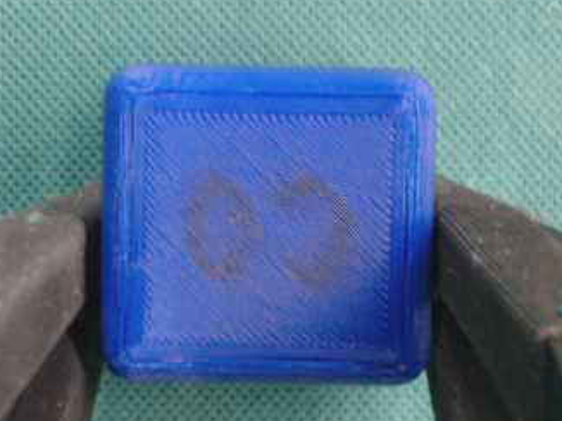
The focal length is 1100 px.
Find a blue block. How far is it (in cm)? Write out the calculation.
Position in the image: (269, 204)
Endpoints: (103, 220), (431, 227)
Span in pixels = √((431 - 103)² + (227 - 220)²) = 328 px
Physical span ≈ 4.0 cm
Depth = focal length × physical span / span in pixels = 1100 × 4.0 / 328 = 13.4 cm
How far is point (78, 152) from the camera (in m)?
0.165
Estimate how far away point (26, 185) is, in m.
0.165
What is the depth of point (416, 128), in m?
0.132
